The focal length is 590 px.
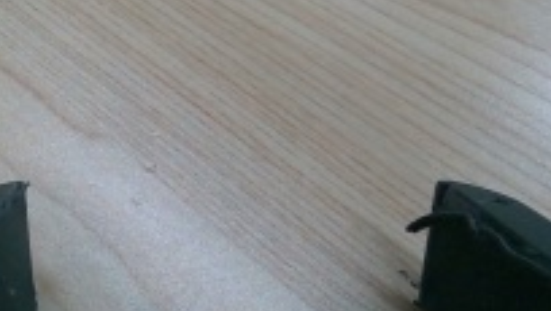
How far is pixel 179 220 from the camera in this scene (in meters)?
0.11

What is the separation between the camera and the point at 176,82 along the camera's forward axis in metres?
0.13

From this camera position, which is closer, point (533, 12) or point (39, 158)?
point (39, 158)

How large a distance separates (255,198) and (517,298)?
5.3 cm

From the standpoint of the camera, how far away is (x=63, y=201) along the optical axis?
0.11 meters

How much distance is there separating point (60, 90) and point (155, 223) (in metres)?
0.04

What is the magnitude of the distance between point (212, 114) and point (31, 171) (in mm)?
39

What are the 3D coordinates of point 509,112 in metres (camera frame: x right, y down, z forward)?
(0.049, -0.009, 0.135)

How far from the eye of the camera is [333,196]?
0.387 feet

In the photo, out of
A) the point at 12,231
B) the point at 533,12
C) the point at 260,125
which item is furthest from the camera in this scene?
the point at 533,12

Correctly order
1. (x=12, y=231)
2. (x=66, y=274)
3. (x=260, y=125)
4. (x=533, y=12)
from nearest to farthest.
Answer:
(x=12, y=231), (x=66, y=274), (x=260, y=125), (x=533, y=12)

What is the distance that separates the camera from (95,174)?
0.372 feet

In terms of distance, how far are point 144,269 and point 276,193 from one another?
0.098 ft

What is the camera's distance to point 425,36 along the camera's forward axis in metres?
0.14

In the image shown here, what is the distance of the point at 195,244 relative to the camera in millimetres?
108

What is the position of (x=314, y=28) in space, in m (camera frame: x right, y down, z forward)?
(0.008, -0.029, 0.142)

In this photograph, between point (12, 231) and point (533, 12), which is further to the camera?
point (533, 12)

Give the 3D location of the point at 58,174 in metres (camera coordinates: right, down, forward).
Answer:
(-0.043, 0.004, 0.112)

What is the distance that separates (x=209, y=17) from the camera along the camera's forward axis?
0.14m

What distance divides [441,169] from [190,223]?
0.05 m

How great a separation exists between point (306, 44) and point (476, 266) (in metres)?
0.07

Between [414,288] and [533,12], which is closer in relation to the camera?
[414,288]

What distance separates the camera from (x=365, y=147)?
0.12 m
